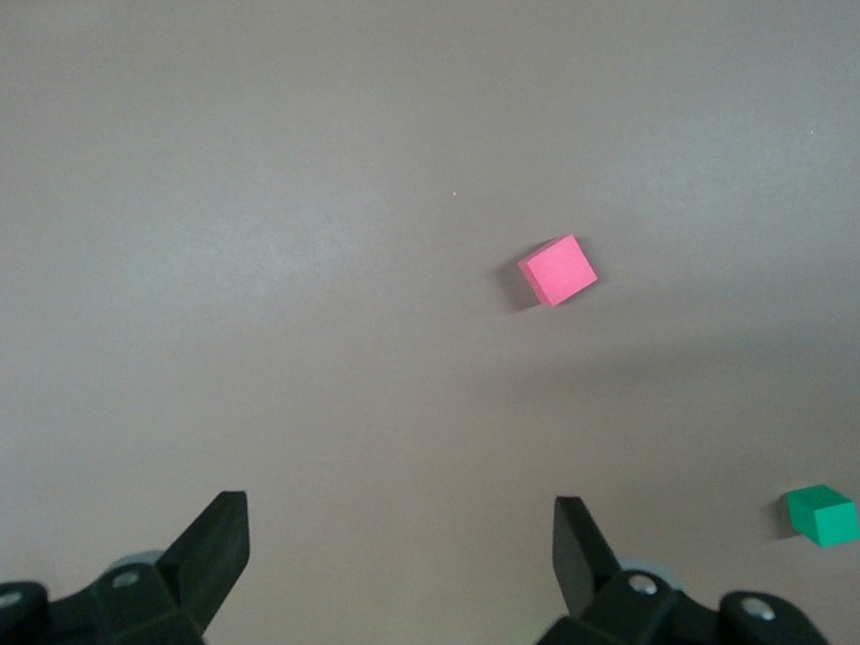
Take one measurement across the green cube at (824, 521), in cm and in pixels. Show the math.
Physical size: about 7.1 cm
Opposite edges: (816, 485), (830, 544)
Apparent size = sqrt((830 - 816)^2 + (544 - 485)^2) = 61 px
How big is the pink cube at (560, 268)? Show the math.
Physical size: about 6.5 cm
Opposite edges: (532, 286), (583, 255)
Apparent size = sqrt((583 - 532)^2 + (286 - 255)^2) = 60 px
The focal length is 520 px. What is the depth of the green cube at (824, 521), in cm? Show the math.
Distance from the camera = focal length * physical size / apparent size = 520 * 7.1 / 61 = 60.5 cm
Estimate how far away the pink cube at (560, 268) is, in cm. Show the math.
Distance from the camera = focal length * physical size / apparent size = 520 * 6.5 / 60 = 56.3 cm
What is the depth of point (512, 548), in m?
0.680
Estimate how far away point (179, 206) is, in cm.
62.8
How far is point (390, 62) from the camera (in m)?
0.610
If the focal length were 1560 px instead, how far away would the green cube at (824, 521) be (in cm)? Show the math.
Distance from the camera = focal length * physical size / apparent size = 1560 * 7.1 / 61 = 181.6 cm
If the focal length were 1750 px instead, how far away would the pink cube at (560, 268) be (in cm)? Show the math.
Distance from the camera = focal length * physical size / apparent size = 1750 * 6.5 / 60 = 189.6 cm
